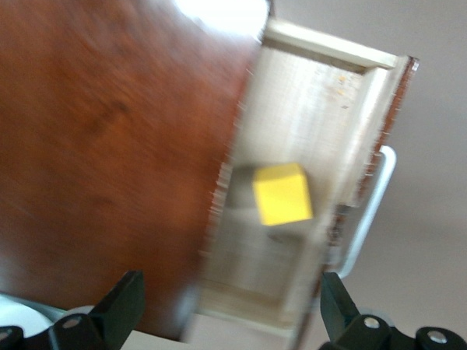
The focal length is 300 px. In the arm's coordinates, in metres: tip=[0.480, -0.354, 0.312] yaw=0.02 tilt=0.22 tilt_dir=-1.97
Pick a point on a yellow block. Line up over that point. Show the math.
Yellow block: at (279, 186)
Going straight down, the gripper lands at: (254, 185)
Gap right in the image: about 0.025 m
Gap up in the image: about 0.000 m
Image right, in the arm's axes = (cos(yaw), sin(yaw)) = (cos(0.02), sin(0.02)) = (1.000, 0.020)
Image up, in the arm's axes = (-sin(yaw), cos(yaw)) = (-0.020, 1.000)
Move = gap right * image right + gap up * image up = 0.025 * (1.000, 0.020) + 0.000 * (-0.020, 1.000) = (0.025, 0.001) m
Goal = tip + move = (0.480, -0.354) + (0.025, 0.001) = (0.505, -0.353) m
Length of the move = sqrt(0.025^2 + 0.001^2) = 0.025 m
Lined up to begin with (within 0.02 m)? 0.025 >= 0.02, so no
